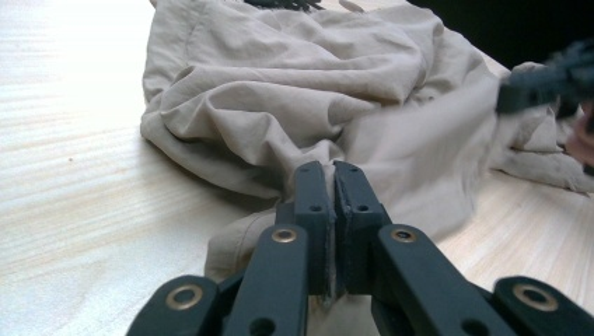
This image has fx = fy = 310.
**Question:** Compare the depth of the spot at <175, 196> and the spot at <512, 28>; which is closer to the camera? Answer in a sentence.
**Answer:** The spot at <175, 196> is closer.

**Question:** how far away is the spot at <579, 297> from the camera in this shot
Tell me briefly.
**Answer:** Around 21.4 cm.

**Question:** In three-dimensional space, how far apart are the spot at <363, 160> and the spot at <45, 49>? Answer in a sentence.
**Answer:** It comes to 22.0 cm.

**Question:** Could you estimate how far the spot at <45, 49> is from the camera? Tell me briefly.
**Answer:** 20.1 cm, roughly.

**Question:** Does the spot at <290, 66> lie beyond 9.5 cm of the camera? Reply YES or NO.
**Answer:** YES

**Question:** For the spot at <363, 160> and the spot at <220, 255>, which is farther from the camera? Tell me briefly.
**Answer:** The spot at <363, 160>, I'd say.

